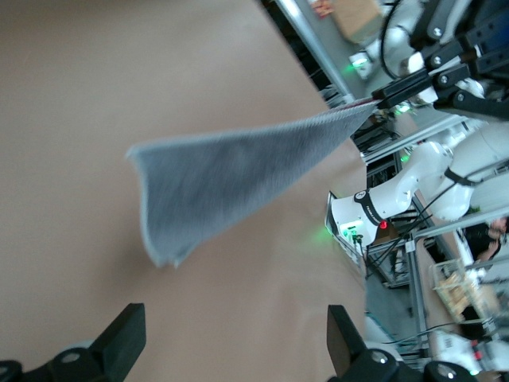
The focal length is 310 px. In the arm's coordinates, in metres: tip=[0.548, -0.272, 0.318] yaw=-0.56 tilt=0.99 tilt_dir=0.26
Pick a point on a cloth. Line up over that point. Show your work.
Cloth: at (203, 182)
Where the gripper would land: (46, 357)
Gap right in the image ≈ 0.011 m
Gap up in the image ≈ 0.119 m
Image right, in the arm's axes = (cos(yaw), sin(yaw)) = (cos(-0.56), sin(-0.56)) = (0.847, -0.531)
Image up, in the arm's axes = (-sin(yaw), cos(yaw)) = (0.531, 0.847)
Move = gap right · image right + gap up · image up = 0.011 · (0.847, -0.531) + 0.119 · (0.531, 0.847) = (0.073, 0.095) m
New position = tip + move = (0.548, -0.272) + (0.073, 0.095) = (0.621, -0.177) m
Distance to move = √(0.073² + 0.095²) = 0.120 m
Lined up already (within 0.02 m)? 0.120 ≥ 0.02, so no
